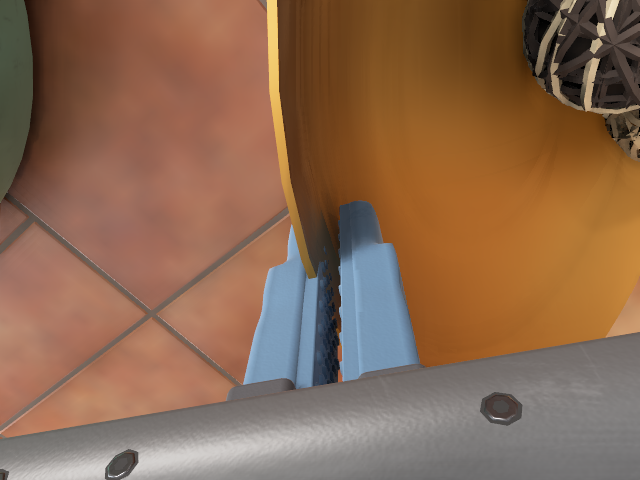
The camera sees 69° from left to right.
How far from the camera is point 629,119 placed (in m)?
0.231

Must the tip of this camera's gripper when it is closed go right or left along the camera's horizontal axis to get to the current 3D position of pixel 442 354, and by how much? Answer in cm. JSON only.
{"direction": "right", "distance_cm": 4.7}

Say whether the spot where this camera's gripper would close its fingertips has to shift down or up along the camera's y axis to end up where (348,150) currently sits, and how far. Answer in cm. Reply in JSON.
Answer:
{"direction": "up", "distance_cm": 2.8}

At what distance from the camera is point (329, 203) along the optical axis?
0.482ft

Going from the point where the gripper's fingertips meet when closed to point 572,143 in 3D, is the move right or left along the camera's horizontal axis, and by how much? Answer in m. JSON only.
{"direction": "right", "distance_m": 0.140}

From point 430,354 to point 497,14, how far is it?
0.500ft

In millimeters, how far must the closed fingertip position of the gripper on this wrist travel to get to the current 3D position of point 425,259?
64

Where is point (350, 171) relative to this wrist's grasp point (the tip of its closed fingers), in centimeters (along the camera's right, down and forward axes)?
(0.4, -2.1, 0.5)

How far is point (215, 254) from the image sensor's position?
0.467 metres

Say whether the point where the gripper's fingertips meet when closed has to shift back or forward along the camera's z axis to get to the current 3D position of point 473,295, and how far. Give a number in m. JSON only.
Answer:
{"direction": "forward", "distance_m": 0.073}

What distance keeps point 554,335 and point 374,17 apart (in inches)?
7.45

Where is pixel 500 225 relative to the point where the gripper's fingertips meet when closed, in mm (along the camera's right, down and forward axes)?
(89, -5, 93)

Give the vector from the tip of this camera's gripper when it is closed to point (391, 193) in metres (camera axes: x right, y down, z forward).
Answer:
(0.022, -0.016, 0.031)

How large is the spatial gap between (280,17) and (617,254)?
26.4cm

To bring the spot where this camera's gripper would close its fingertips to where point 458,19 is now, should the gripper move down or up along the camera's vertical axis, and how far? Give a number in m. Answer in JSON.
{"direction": "up", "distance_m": 0.089}

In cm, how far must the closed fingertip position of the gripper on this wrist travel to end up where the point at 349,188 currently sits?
1.6

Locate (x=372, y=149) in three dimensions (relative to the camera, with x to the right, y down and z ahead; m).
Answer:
(0.019, -0.033, 0.170)

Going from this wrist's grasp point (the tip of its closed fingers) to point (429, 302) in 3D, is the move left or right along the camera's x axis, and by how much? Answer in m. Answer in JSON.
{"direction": "right", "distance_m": 0.041}

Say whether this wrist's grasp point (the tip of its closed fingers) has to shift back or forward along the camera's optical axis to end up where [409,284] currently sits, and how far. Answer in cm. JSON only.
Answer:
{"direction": "forward", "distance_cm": 3.7}

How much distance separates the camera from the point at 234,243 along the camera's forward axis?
1.514 ft
